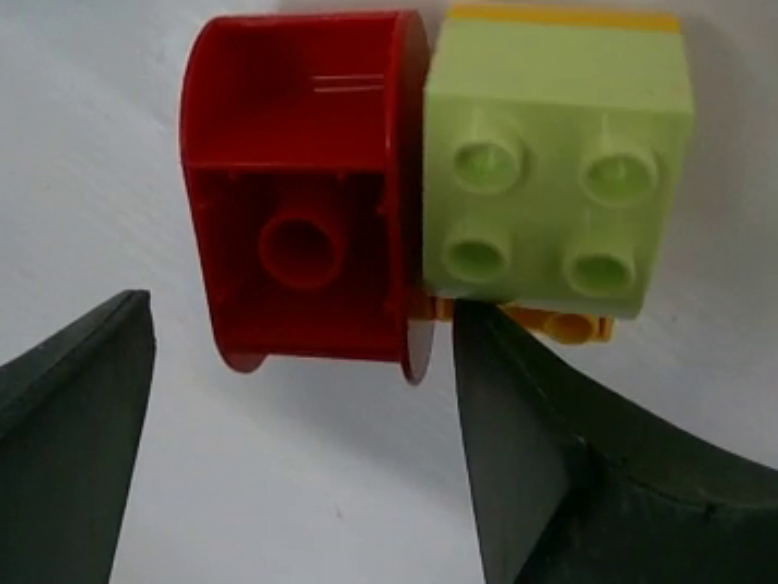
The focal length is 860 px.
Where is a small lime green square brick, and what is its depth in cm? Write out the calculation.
Pixel: (558, 110)
Opposite edges: (427, 152), (681, 169)
Apparent size = √((681 - 427)² + (169 - 152)²) = 255 px
Physical size ≈ 3.2 cm
Depth = focal length × physical size / apparent size = 860 × 3.2 / 255 = 10.8 cm
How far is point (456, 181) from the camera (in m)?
0.112
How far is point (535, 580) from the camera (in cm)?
9.0
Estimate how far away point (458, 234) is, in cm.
11.7
